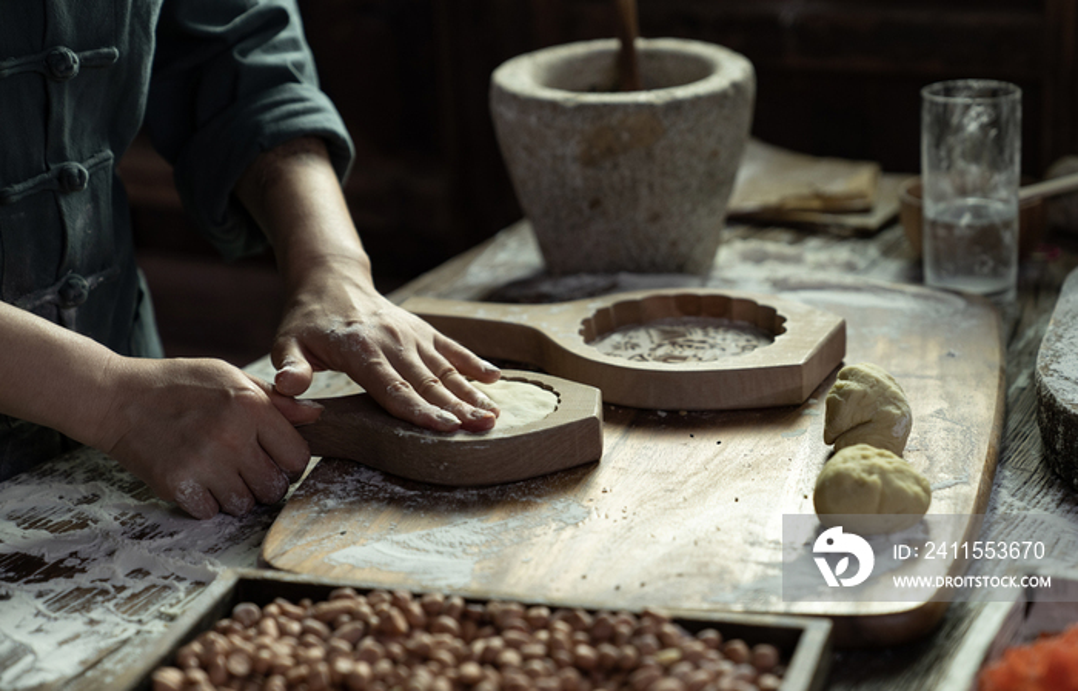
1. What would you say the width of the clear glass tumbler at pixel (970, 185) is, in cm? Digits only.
7.1
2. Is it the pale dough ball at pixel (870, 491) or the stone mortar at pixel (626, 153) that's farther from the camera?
stone mortar
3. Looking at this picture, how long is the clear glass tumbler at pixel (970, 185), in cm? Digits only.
15.9
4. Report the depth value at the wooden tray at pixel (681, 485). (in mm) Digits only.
942
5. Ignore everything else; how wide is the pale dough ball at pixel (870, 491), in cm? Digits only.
6.3
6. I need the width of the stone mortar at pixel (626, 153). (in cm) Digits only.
18.8
